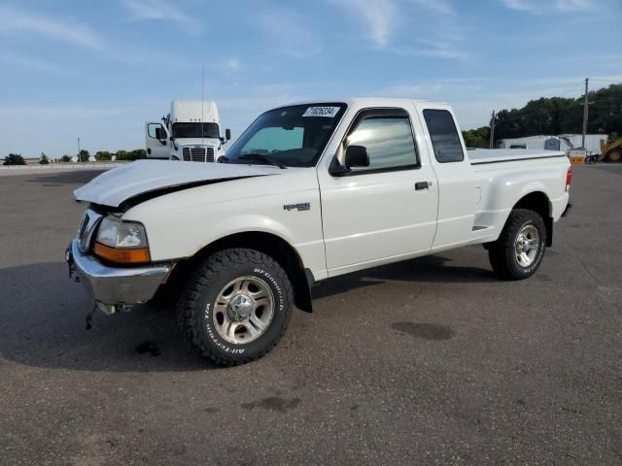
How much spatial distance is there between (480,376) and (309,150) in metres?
2.14

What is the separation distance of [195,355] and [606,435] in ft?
8.71

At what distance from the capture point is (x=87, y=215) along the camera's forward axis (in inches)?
153

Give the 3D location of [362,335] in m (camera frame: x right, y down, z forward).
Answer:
(0.42, 0.85, 4.09)

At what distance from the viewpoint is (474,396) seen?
122 inches

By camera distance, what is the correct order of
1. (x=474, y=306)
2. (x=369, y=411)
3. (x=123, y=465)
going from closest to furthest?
(x=123, y=465), (x=369, y=411), (x=474, y=306)

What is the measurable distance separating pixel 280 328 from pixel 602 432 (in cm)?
208

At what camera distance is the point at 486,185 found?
5039 millimetres

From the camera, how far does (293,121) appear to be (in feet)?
14.9

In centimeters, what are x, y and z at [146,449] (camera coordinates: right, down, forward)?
(-86, 114, 260)

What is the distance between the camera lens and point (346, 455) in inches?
99.7

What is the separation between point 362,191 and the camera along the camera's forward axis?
13.3ft

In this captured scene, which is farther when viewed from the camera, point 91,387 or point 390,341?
point 390,341

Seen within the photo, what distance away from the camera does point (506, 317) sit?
4.45 metres

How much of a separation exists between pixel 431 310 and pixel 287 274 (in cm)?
156

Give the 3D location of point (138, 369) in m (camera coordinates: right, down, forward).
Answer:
(-1.22, 0.97, 3.52)

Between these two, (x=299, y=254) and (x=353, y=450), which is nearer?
(x=353, y=450)

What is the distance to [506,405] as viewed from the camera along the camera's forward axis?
2988 millimetres

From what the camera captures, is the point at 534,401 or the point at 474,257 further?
the point at 474,257

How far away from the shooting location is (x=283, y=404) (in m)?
3.04

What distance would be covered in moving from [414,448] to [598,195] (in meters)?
15.1

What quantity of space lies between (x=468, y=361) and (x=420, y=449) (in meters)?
1.17

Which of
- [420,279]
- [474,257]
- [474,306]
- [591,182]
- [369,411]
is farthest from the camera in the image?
[591,182]
